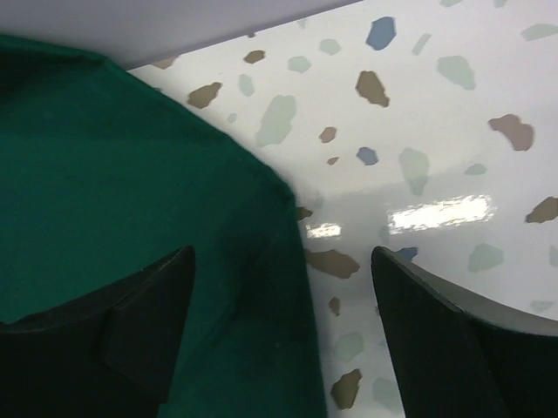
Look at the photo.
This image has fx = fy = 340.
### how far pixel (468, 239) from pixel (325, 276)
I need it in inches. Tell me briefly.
It's about 2.6 inches.

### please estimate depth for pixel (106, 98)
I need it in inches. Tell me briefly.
Roughly 6.8 inches.

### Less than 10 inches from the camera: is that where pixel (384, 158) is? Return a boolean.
true

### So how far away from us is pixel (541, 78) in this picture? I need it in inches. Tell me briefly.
Estimated at 5.7 inches.

